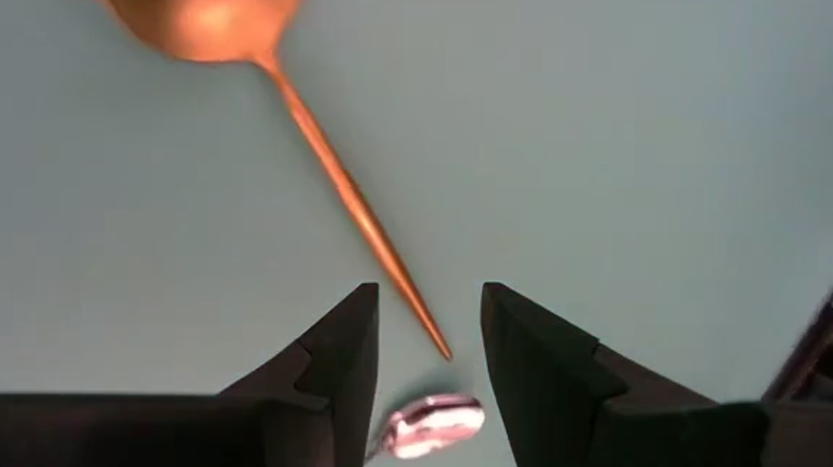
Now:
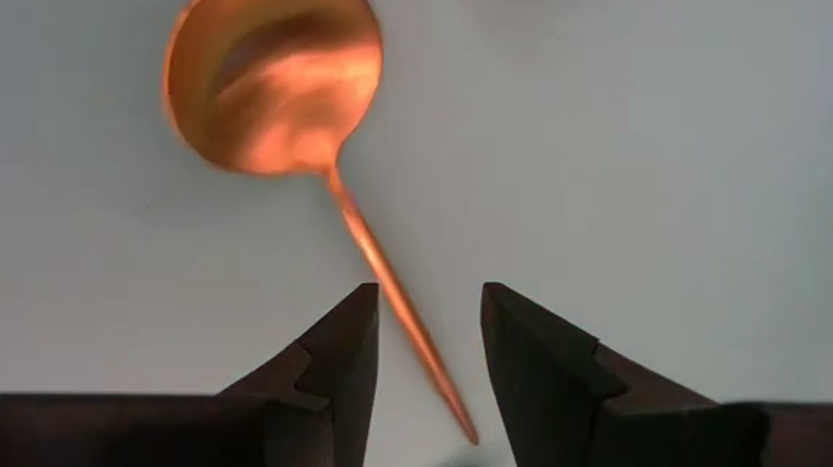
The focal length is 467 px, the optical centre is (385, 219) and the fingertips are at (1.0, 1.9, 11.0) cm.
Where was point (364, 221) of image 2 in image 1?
[316, 123]
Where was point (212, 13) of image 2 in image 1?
out of view
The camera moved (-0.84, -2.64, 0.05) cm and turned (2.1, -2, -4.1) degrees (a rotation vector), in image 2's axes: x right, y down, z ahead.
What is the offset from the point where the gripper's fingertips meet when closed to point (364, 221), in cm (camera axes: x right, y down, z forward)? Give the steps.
In image 1: (316, 123)
Lens distortion: small
With the camera's turn undone = (316, 123) rotated by (-2.1, 2, 4.1) degrees = (339, 137)
Disparity in y = 137 - 221 = -84 px
Pixels from centre = 137 - 219 = -82 px
Depth = (focal length * move down - pixels from centre * move ahead) / disparity = (467 * (-2.64) - (-82) * 0.05) / (-84) = (-1232.88 - (-4.1)) / (-84) = -1228.78 / (-84) = 14.6 cm
Right of the camera = (x - centre x) * depth / focal length = (364 - 385) * 14.6 / 467 = -0.7 cm
Down from the camera = (y - centre y) * depth / focal length = (221 - 219) * 14.6 / 467 = 0.1 cm
From the fingertips = (right, down, depth) - fingertips = (-0.7, 0.1, 14.6) - (1.0, 1.9, 11.0) = (-1.7, -1.8, 3.6) cm
Between the fingers? no
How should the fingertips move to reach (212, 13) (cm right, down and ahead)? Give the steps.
In image 1: out of view, so can't triangulate
Depth by eye: about 9.6 cm
Right of the camera = (x - centre x) * depth / focal length = (212 - 385) * 9.6 / 467 = -3.6 cm
Down from the camera = (y - centre y) * depth / focal length = (13 - 219) * 9.6 / 467 = -4.2 cm
From the fingertips = (right, down, depth) - fingertips = (-3.6, -4.2, 9.6) - (1.0, 1.9, 11.0) = (-4.6, -6.1, -1.4) cm
Between the fingers? no
